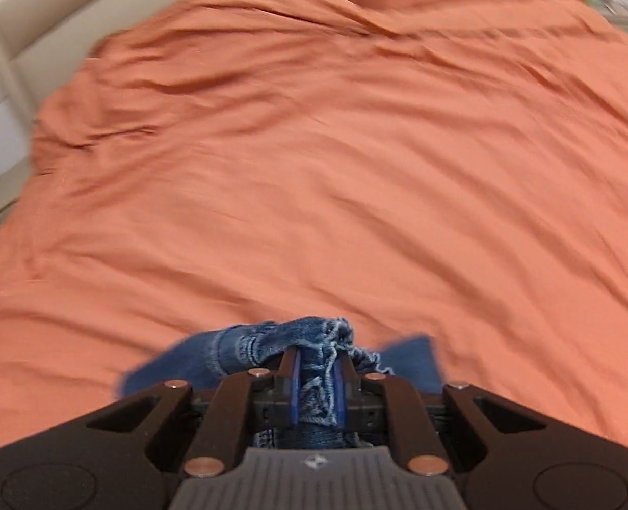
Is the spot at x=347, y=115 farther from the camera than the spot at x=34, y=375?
Yes.
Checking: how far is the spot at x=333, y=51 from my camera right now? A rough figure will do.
I'd estimate 69 cm.
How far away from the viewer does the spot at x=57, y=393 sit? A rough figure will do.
It's roughly 39 cm from the lens.
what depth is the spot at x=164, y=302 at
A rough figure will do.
43 cm or so.
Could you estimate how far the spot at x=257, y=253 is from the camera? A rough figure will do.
Somewhere near 44 cm.
